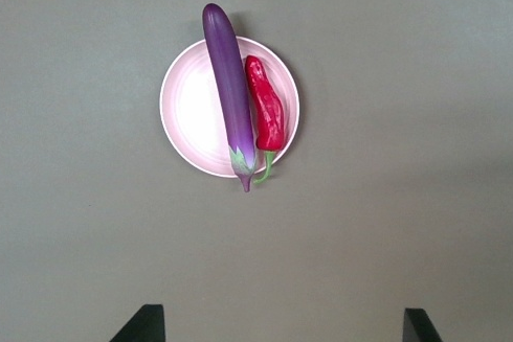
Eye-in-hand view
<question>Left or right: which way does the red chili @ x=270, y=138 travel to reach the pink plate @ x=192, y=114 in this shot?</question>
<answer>left</answer>
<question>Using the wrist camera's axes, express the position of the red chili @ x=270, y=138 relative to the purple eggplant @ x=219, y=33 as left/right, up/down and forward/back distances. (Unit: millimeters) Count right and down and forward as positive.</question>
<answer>(+60, +128, +50)</answer>
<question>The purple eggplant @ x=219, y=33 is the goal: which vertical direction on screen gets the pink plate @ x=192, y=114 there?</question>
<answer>up</answer>
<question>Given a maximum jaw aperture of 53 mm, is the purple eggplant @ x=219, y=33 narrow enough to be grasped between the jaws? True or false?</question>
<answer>True</answer>
